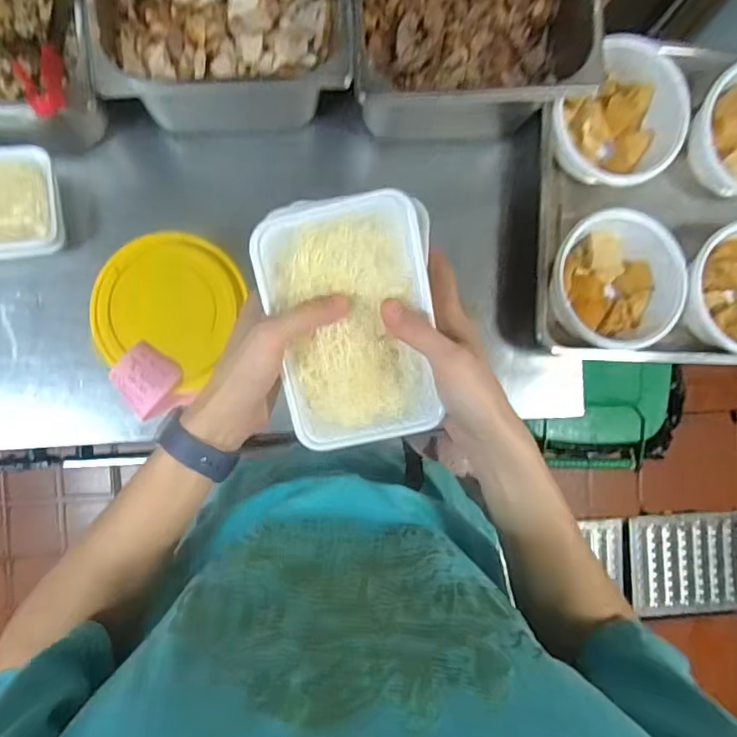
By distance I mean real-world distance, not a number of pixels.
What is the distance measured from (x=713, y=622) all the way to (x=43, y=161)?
1894 millimetres

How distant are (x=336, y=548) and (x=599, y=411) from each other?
887 mm

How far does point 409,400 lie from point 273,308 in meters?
0.121

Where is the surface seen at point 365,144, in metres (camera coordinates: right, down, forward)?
(-0.010, -0.310, 0.801)

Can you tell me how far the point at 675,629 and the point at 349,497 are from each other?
1577mm

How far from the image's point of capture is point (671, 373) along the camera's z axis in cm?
113.8

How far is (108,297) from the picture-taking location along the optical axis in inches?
21.52

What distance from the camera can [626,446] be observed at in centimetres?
114.6

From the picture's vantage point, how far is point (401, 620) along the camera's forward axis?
0.937 feet

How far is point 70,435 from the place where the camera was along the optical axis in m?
0.659

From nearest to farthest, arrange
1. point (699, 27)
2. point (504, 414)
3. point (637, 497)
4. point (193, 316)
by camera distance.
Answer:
point (504, 414)
point (193, 316)
point (699, 27)
point (637, 497)

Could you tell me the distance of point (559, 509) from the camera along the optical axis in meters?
0.395

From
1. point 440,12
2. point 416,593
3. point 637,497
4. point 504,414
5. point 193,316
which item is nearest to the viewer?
point 416,593

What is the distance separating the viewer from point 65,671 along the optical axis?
0.875ft

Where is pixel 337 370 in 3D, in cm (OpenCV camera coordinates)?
(-2.5, 0.4, 39.3)

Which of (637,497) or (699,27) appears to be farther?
(637,497)

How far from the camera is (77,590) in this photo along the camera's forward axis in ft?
1.085

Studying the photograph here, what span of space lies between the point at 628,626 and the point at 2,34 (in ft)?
2.970

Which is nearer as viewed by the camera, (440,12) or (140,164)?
(440,12)

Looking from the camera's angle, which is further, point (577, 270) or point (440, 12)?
point (577, 270)

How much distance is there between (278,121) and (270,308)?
0.400 m

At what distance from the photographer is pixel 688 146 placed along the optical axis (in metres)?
0.783

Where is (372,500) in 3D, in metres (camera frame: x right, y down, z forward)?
(0.001, 0.107, 0.417)
